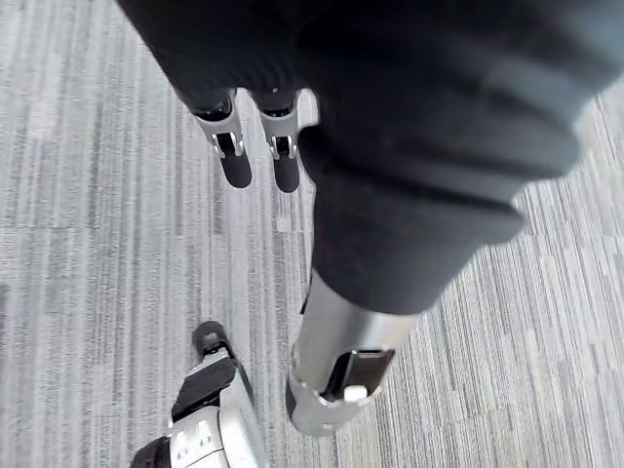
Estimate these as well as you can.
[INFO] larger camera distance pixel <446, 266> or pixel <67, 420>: pixel <67, 420>
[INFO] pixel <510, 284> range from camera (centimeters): 91
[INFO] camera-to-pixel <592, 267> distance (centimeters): 114
